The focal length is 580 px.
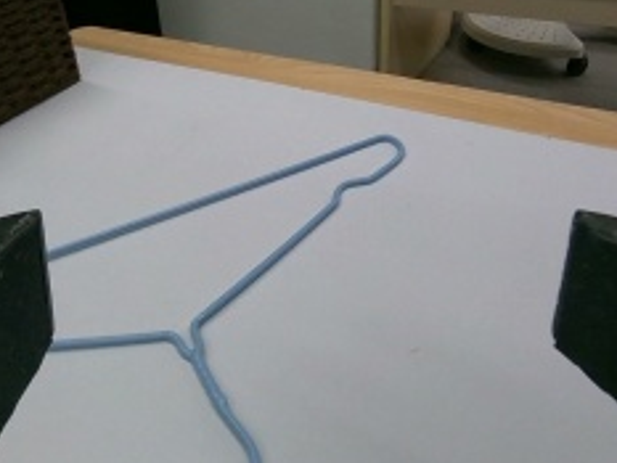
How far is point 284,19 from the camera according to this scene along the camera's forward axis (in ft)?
5.149

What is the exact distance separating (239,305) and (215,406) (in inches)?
2.36

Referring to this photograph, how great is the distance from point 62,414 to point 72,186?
0.189 metres

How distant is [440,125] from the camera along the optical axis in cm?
43.3

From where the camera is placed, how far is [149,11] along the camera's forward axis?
1601 millimetres

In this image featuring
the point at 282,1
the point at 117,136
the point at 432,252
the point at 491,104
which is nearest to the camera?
the point at 432,252

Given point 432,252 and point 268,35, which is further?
point 268,35

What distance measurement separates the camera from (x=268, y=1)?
155.4 centimetres

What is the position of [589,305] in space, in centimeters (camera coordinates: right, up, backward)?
(4.0, -1.0, -8.7)

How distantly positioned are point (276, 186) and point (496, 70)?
5.167 feet

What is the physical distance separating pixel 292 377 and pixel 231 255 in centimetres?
9.1

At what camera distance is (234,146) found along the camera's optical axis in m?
0.424

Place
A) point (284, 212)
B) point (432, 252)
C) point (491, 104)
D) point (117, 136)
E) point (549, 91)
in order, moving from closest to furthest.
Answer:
point (432, 252) → point (284, 212) → point (117, 136) → point (491, 104) → point (549, 91)

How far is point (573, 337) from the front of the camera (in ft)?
0.298

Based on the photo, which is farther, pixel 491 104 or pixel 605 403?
pixel 491 104

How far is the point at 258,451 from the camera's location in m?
0.238

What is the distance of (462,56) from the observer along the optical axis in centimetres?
186.5

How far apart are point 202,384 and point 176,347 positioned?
0.027 meters

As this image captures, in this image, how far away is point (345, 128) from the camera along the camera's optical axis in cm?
43.7

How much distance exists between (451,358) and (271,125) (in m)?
0.242

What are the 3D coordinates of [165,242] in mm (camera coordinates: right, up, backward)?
(-87, -6, -342)

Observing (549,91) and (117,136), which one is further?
(549,91)

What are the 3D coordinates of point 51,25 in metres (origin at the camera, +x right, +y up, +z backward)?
(-0.230, 0.185, -0.484)
